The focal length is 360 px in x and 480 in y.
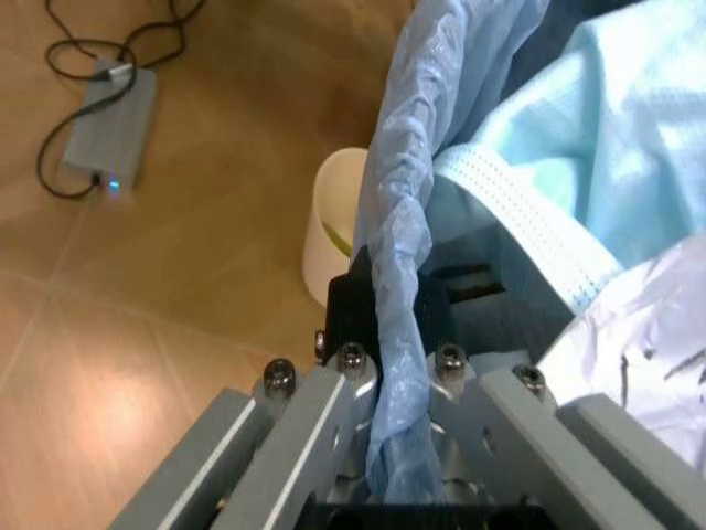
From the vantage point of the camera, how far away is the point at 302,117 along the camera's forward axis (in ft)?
3.646

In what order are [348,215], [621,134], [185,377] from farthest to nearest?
[348,215] → [185,377] → [621,134]

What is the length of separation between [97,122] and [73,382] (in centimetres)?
45.3

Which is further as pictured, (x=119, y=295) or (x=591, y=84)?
(x=119, y=295)

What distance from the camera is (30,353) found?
70.7cm

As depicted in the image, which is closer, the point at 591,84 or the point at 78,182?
the point at 591,84

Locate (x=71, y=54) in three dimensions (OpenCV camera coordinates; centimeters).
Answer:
(-71.9, -41.3, 92.1)

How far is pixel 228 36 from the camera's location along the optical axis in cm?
111.3

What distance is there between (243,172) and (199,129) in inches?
5.84

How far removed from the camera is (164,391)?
0.765 m

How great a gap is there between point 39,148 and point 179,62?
382mm

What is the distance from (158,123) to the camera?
946 millimetres

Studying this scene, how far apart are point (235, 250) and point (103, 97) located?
0.417m

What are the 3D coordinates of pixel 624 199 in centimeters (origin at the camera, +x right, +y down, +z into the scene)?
(14.2, -2.7, 18.6)

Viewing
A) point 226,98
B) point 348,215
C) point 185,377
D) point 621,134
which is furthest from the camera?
point 226,98

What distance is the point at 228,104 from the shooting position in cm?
103.7

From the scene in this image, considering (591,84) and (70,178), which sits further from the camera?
(70,178)

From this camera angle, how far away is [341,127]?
1.153m

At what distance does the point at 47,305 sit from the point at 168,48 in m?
0.612

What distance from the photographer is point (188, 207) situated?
90.4 cm

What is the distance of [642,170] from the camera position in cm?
18.3

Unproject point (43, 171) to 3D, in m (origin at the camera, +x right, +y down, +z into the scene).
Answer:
(-0.695, -0.165, 0.811)

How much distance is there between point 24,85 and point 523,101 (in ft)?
3.719
